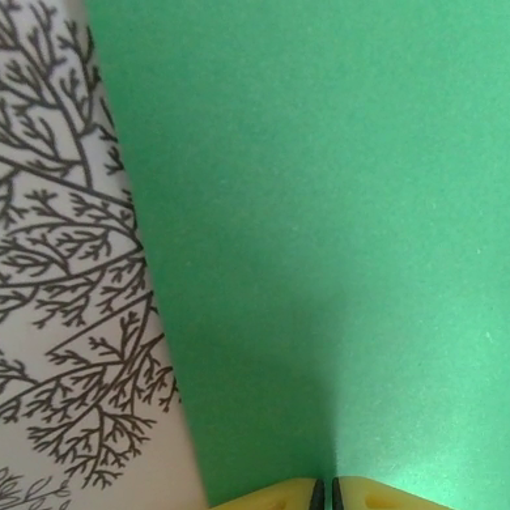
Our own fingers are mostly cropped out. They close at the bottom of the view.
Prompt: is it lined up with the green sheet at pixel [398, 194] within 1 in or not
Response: Nope

